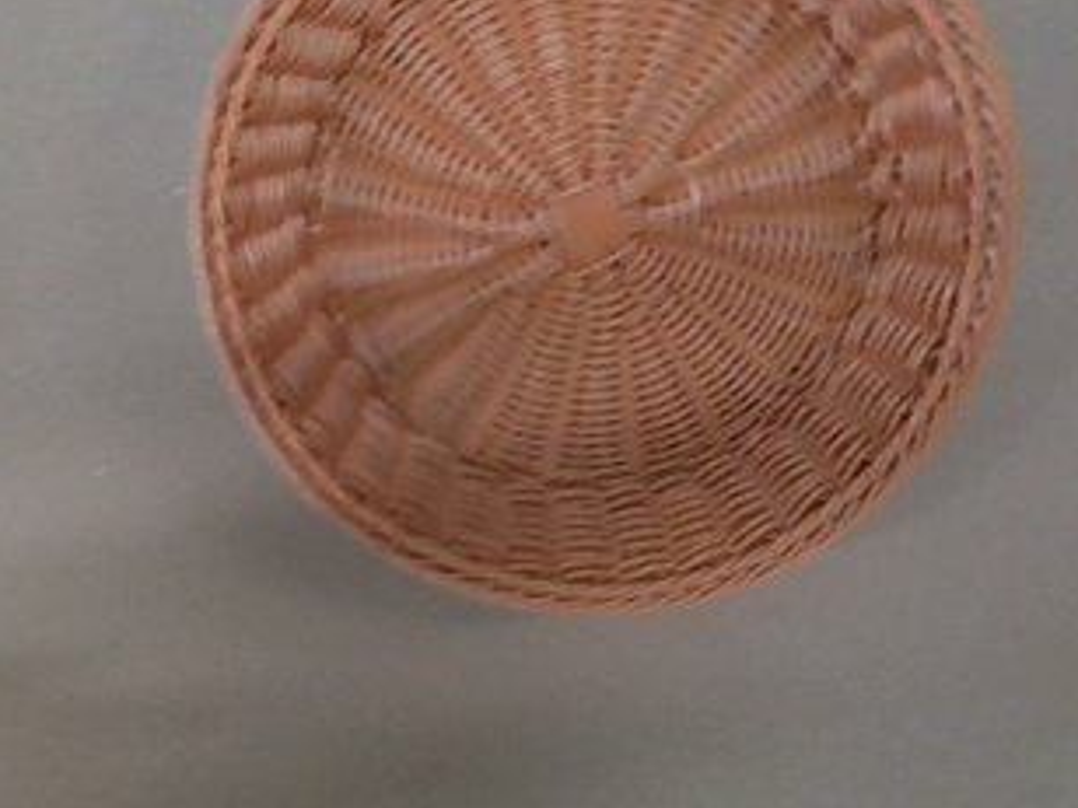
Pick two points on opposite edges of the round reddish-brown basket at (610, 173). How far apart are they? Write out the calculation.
Actual span ≈ 28.7 cm
Edge pixels: (196, 175), (1010, 225)
Apparent span = sqrt((1010 - 196)^2 + (225 - 175)^2) = 816 px
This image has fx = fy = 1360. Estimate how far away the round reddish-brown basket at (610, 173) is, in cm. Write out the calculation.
Depth = focal length * actual span / apparent span = 1360 * 28.7 / 816 = 47.8 cm
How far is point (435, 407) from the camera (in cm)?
54.8
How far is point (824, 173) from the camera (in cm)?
51.5
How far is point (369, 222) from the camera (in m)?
0.526
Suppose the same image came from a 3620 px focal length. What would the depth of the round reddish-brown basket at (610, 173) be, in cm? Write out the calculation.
Depth = focal length * actual span / apparent span = 3620 * 28.7 / 816 = 127.3 cm
